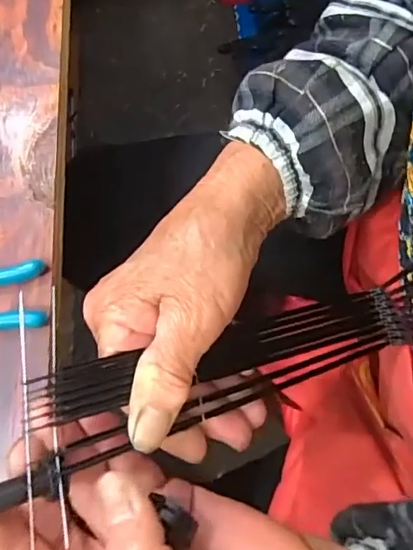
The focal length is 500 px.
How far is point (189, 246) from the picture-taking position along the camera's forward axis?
23.1cm

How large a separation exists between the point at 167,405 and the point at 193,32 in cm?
109.7

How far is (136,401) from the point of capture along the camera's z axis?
0.790 ft

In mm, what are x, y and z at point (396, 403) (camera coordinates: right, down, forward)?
(126, 79, 366)

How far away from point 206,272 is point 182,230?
0.023 m

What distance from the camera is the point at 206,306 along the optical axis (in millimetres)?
225

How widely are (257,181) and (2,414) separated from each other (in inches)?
7.35

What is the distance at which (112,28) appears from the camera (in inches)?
43.11

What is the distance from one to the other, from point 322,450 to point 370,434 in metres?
0.041

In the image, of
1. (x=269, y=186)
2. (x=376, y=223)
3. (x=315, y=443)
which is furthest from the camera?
(x=315, y=443)

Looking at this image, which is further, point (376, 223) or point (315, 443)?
point (315, 443)

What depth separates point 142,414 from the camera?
0.240 metres

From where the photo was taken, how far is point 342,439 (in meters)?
0.454

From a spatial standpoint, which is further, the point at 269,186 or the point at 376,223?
the point at 376,223

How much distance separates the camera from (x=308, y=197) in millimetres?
271

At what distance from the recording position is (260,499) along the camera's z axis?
0.530 m

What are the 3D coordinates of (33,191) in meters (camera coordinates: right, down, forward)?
(-0.106, -0.053, 0.306)

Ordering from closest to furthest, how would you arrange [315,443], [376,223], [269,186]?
[269,186]
[376,223]
[315,443]

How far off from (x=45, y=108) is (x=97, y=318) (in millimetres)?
154

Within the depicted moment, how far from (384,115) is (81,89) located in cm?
103.2

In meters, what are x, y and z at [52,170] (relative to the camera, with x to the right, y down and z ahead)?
(-0.095, -0.066, 0.305)

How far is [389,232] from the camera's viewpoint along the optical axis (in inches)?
13.74
